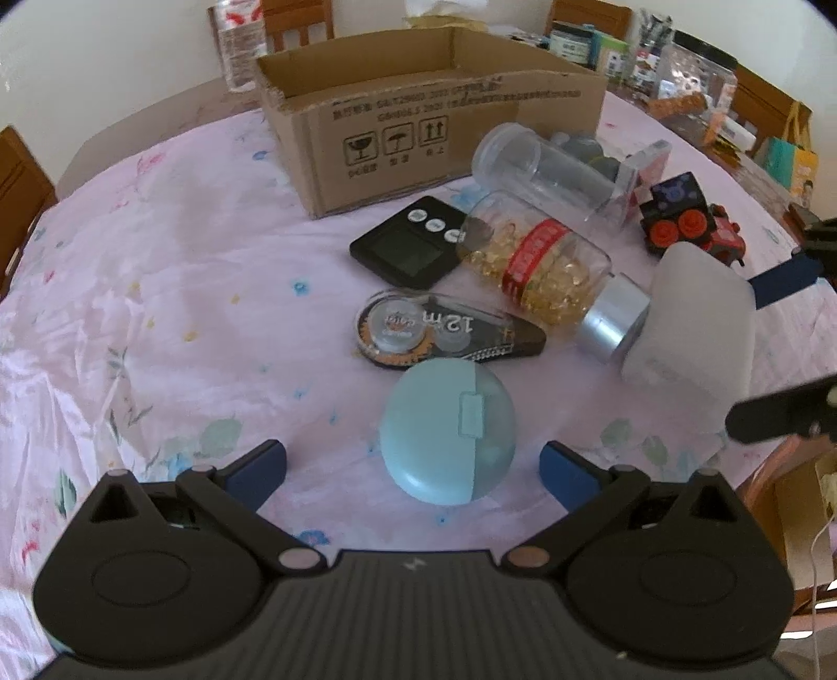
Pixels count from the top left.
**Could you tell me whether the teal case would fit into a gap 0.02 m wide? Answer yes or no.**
no

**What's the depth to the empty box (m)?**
Around 0.200 m.

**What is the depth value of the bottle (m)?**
About 0.160 m from the camera.

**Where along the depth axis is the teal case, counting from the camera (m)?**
Roughly 0.133 m from the viewpoint.

